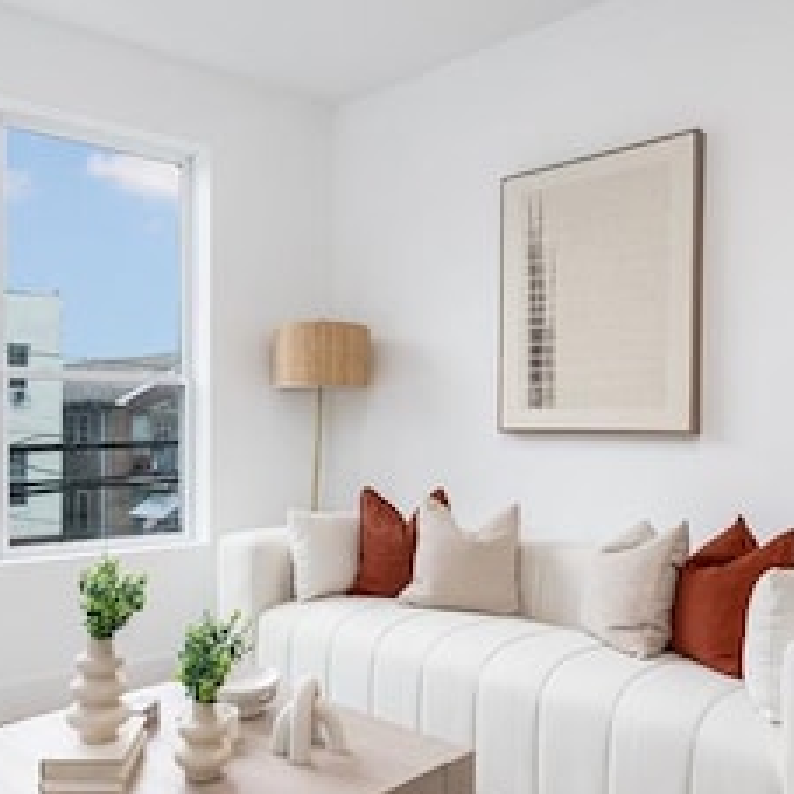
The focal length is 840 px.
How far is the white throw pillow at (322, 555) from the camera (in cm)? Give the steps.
Endpoints: (322, 510), (322, 598)
Actual span ≈ 34.7 cm
Apparent span = 598 - 510 = 88 px
Depth = focal length * actual span / apparent span = 840 * 34.7 / 88 = 331.2 cm
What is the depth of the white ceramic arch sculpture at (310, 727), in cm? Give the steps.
Endpoints: (306, 678), (306, 765)
Actual span ≈ 19.3 cm
Apparent span = 765 - 678 = 87 px
Depth = focal length * actual span / apparent span = 840 * 19.3 / 87 = 186.3 cm
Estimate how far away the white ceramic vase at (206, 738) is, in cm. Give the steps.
Endpoints: (206, 703), (206, 783)
Actual span ≈ 16.5 cm
Apparent span = 783 - 703 = 80 px
Depth = focal length * actual span / apparent span = 840 * 16.5 / 80 = 173.2 cm
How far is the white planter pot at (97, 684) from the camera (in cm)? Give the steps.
Endpoints: (103, 638), (96, 746)
Actual span ≈ 23.3 cm
Apparent span = sqrt((103 - 96)^2 + (746 - 638)^2) = 108 px
Depth = focal length * actual span / apparent span = 840 * 23.3 / 108 = 181.2 cm
